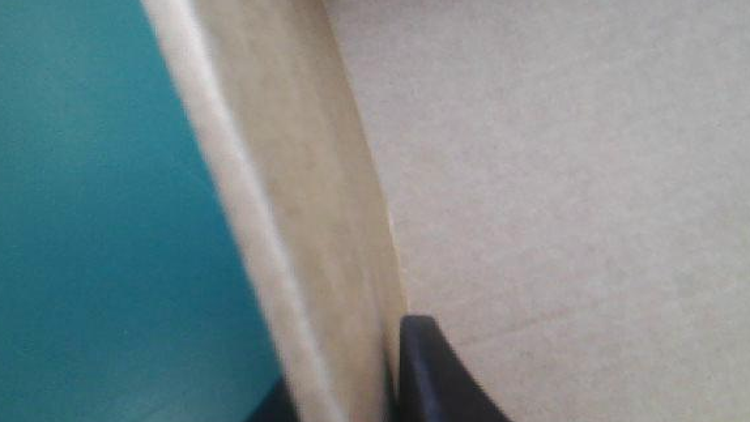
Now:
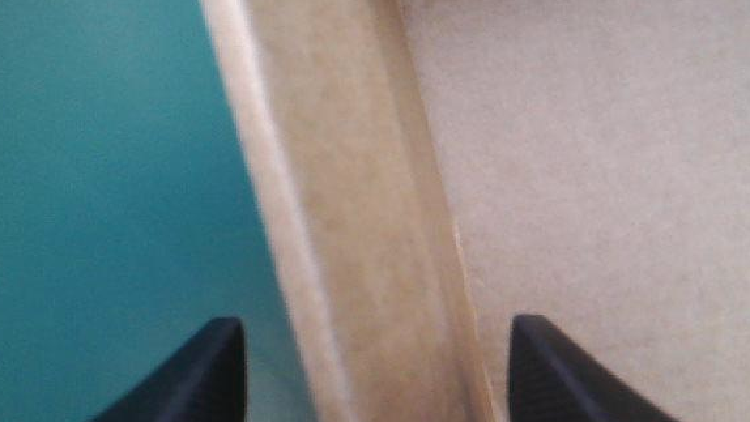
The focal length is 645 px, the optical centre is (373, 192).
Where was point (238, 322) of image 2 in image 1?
on the gripper
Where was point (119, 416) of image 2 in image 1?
on the gripper
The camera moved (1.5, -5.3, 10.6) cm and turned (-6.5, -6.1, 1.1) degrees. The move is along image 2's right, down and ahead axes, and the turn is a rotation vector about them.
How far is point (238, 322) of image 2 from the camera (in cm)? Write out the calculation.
Match in image 1: it moves with the camera, so can't triangulate
Depth ≈ 11.3 cm
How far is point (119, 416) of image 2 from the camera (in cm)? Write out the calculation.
Match in image 1: it moves with the camera, so can't triangulate
Depth ≈ 8.3 cm
